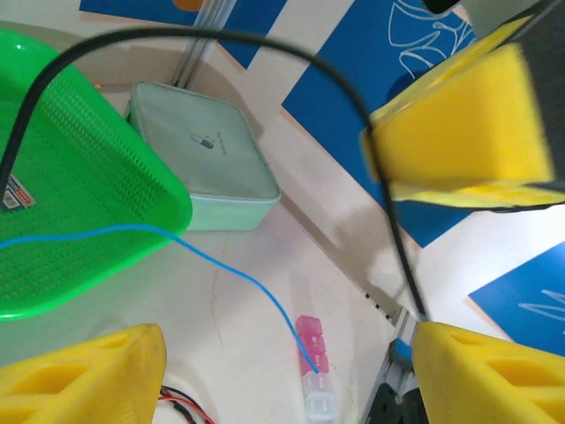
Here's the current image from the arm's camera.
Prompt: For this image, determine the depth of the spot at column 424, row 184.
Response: 90 mm

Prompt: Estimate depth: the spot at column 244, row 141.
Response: 640 mm

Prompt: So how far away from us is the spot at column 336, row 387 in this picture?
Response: 520 mm

